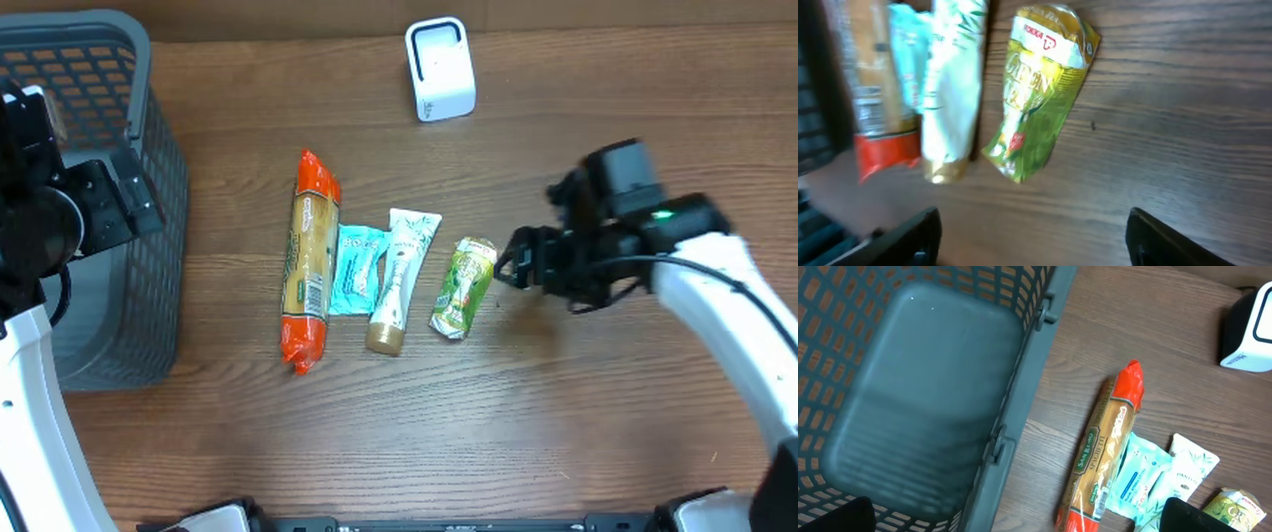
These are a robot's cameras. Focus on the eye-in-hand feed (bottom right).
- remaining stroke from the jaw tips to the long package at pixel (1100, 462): 261mm
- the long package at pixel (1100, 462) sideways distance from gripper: 129mm right
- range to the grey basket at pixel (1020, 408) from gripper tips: 97mm
